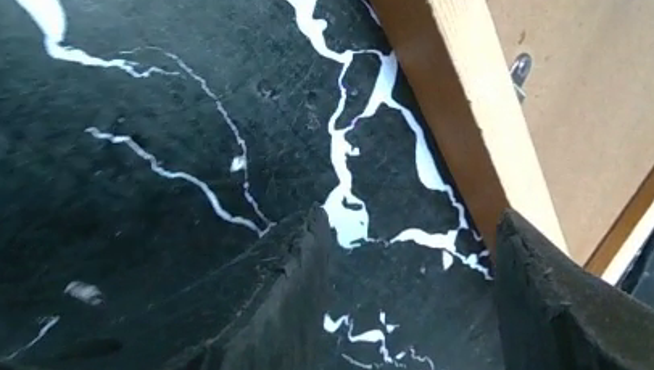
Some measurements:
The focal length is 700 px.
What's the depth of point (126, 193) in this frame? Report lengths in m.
Approx. 0.134 m

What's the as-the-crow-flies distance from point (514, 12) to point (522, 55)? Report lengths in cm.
Approx. 1.3 cm

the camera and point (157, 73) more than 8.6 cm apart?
Yes

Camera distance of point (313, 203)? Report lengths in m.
Approx. 0.165 m

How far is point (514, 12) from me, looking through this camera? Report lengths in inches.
Approx. 6.7 in

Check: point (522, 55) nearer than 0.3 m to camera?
Yes

